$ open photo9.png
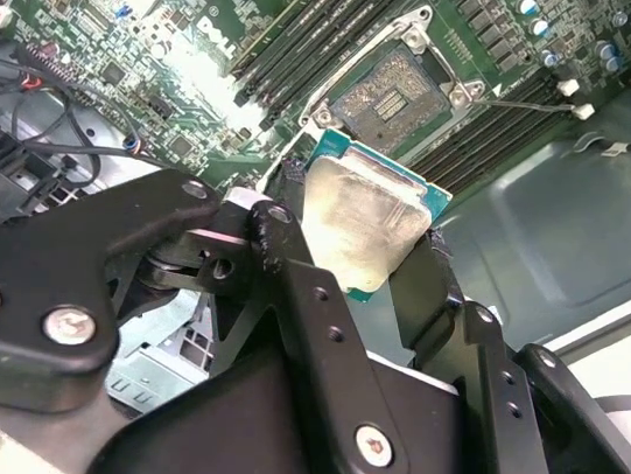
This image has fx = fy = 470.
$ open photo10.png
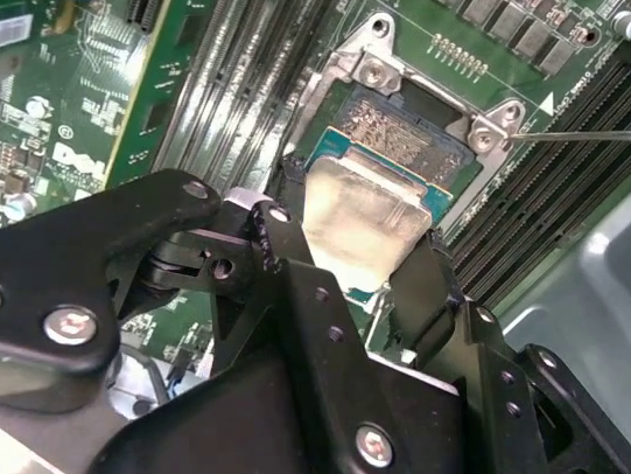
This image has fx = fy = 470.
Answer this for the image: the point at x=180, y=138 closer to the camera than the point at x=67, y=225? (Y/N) N
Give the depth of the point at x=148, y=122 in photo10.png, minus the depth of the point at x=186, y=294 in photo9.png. -13.4cm
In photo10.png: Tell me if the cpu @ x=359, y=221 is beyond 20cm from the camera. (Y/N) N
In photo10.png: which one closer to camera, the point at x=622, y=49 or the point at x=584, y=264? The point at x=622, y=49
